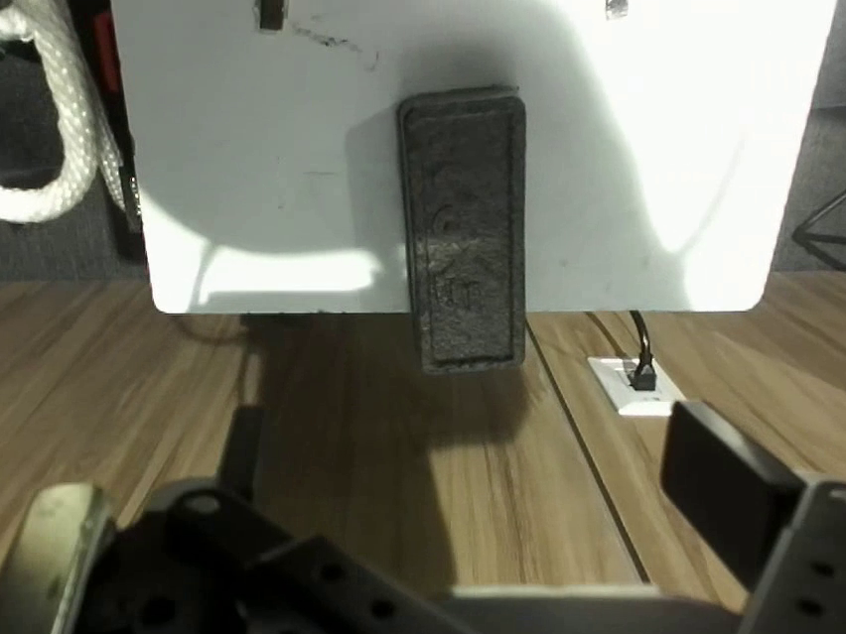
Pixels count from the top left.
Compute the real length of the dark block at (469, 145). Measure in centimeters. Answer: 13.0
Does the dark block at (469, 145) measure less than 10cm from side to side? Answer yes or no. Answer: Yes.
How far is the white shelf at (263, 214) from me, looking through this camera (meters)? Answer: 0.350
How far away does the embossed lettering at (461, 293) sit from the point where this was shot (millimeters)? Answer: 342
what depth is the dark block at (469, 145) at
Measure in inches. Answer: 12.1
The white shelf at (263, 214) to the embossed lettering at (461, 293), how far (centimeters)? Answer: 10.2
